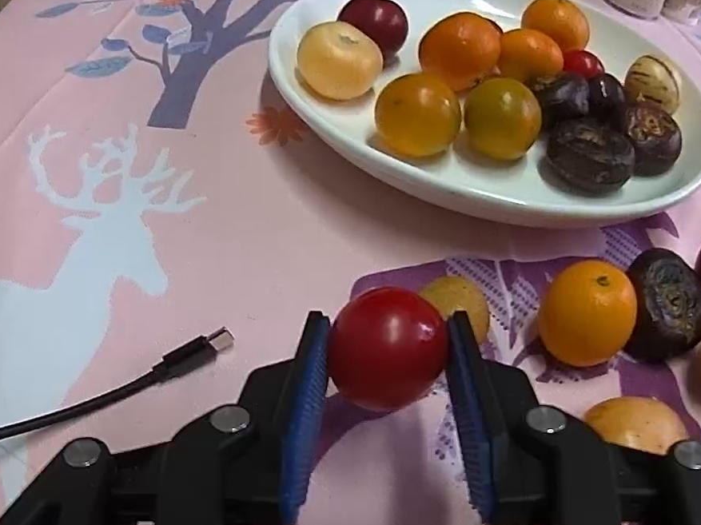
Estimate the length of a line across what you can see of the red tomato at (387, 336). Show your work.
Real size ~ 3.0 cm
Edge pixels: (387, 287), (387, 411)
Apparent size = 411 - 287 = 124 px
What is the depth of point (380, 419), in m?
0.148
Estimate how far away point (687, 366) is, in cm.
16.5
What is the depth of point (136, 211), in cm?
19.7
